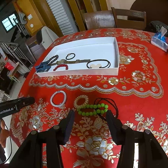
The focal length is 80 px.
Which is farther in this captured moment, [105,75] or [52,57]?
[52,57]

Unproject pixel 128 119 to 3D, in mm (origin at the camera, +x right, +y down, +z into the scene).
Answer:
(101, 80, 147)

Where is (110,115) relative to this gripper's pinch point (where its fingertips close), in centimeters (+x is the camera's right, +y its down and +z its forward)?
(2.6, -0.8, -2.9)

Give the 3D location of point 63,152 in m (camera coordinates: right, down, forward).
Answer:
(-0.057, 0.171, 0.142)

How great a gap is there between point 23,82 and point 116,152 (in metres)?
2.665

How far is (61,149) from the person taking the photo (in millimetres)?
147

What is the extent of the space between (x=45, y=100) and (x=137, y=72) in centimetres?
32.2

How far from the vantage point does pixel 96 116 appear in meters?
0.175

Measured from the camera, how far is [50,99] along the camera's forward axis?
24.1 centimetres

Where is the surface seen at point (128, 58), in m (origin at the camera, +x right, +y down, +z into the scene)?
(0.160, -0.099, 0.250)

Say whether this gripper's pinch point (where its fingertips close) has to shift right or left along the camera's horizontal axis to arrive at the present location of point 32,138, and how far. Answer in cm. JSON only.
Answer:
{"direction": "left", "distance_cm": 6.2}

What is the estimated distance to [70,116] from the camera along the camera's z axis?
0.320ft

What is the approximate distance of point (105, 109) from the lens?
171 mm

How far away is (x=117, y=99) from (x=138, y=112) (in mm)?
63

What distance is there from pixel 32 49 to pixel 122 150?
1.233m

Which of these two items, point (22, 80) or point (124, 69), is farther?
point (22, 80)

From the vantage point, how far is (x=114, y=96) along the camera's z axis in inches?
7.44

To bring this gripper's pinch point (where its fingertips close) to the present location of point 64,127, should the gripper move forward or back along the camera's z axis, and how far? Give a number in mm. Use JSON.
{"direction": "back", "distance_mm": 48}

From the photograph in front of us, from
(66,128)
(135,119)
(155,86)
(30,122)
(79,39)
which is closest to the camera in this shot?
(66,128)

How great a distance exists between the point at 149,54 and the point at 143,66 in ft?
0.321

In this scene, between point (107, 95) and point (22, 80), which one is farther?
point (22, 80)

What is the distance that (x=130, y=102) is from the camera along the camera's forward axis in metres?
0.167

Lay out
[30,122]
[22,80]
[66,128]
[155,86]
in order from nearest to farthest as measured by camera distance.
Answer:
[66,128] < [155,86] < [30,122] < [22,80]

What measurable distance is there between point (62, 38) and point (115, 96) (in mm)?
607

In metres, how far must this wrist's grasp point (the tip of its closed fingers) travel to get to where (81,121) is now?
0.070

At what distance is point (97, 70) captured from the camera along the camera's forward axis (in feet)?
0.723

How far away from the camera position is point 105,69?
20.9cm
